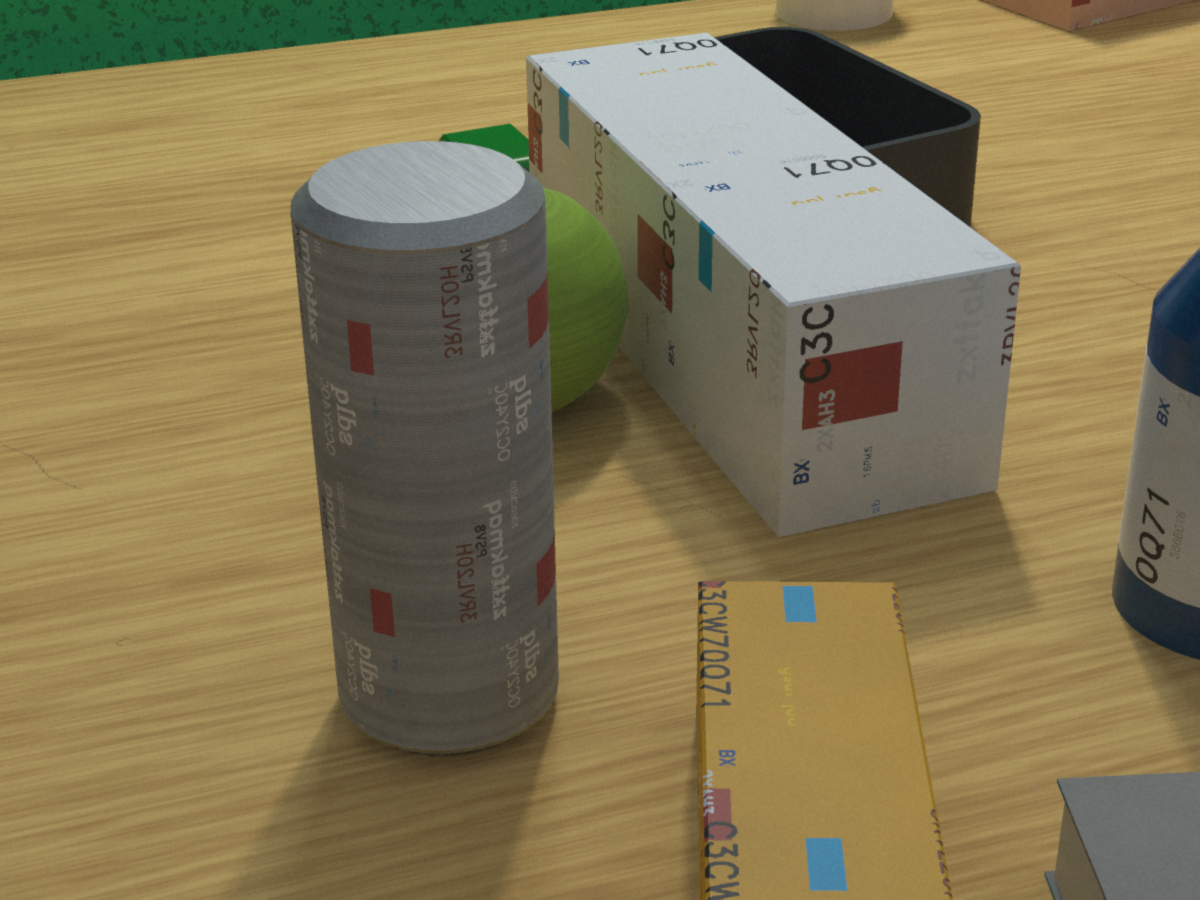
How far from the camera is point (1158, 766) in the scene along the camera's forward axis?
0.44 meters

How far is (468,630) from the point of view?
42.9 cm

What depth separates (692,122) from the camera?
0.61 m

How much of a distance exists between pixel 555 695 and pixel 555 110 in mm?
252

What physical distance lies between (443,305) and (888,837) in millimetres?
135

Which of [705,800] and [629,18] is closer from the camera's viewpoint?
[705,800]

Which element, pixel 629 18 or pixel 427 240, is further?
pixel 629 18

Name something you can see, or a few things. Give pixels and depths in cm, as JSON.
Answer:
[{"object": "box", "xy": [782, 282], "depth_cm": 50.5}]

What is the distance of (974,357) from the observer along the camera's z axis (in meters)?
0.52

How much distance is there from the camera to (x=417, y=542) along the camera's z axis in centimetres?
41.6

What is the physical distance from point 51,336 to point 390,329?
0.946 feet

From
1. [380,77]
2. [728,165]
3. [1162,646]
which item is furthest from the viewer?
[380,77]

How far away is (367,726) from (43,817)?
0.07 meters

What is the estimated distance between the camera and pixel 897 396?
0.52 metres

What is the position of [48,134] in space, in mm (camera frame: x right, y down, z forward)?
(-229, -131, 806)

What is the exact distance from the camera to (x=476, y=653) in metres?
0.43

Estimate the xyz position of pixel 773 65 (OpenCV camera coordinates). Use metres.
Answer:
(0.071, -0.157, 0.789)

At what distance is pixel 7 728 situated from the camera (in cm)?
46.2
